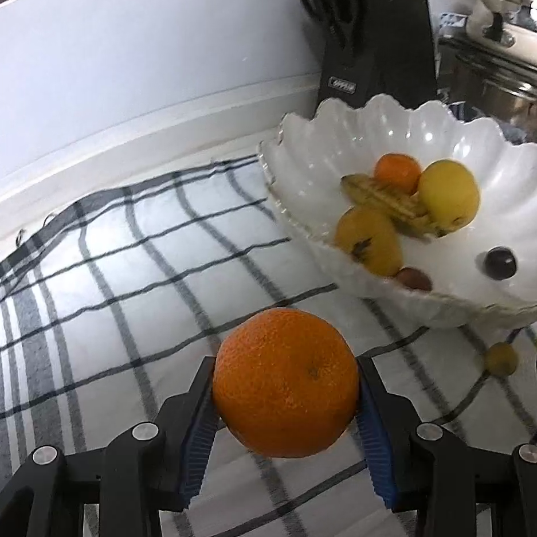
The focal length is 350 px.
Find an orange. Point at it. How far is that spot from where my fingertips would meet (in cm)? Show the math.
Where the fingertips would meet: pixel (286, 367), depth ≈ 13.1 cm
Orange: pixel (286, 383), depth ≈ 9.1 cm
Forward = object depth - fingertip depth = 9.1 - 13.1 = -4.0 cm
Right of the fingertips ≈ 0.0 cm
Down from the fingertips ≈ -0.6 cm
Straight-line distance = √(forward² + right² + down²) = √((-4.0)² + 0.0² + (-0.6)²) = 4.0 cm
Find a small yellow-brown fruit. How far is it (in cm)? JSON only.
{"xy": [501, 360], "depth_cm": 18.6}
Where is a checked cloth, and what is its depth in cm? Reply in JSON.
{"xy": [108, 322], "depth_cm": 23.5}
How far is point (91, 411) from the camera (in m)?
0.188
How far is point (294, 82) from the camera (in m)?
0.423
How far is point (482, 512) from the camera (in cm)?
14.1
